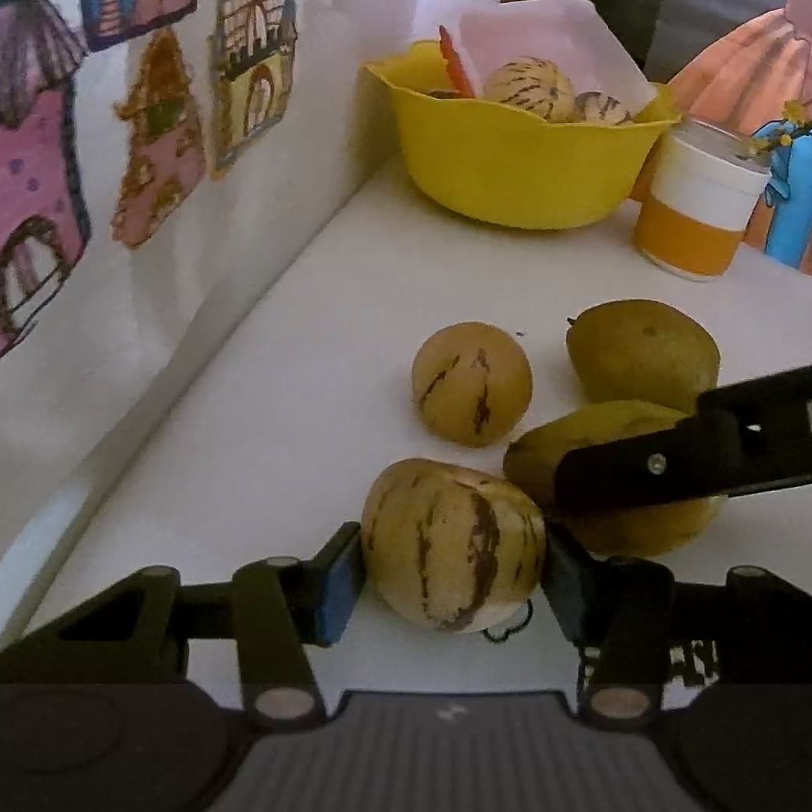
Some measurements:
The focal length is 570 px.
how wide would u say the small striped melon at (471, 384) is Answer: I'd put it at 4.4cm.
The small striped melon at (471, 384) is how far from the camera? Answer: The small striped melon at (471, 384) sits about 19.9cm away.
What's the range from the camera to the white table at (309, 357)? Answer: Somewhere near 23.9cm.
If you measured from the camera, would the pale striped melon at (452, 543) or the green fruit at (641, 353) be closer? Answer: The pale striped melon is in front.
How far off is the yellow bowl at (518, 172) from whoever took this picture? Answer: Its depth is about 31.5cm.
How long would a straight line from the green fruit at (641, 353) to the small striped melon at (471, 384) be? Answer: It comes to 7.0cm.
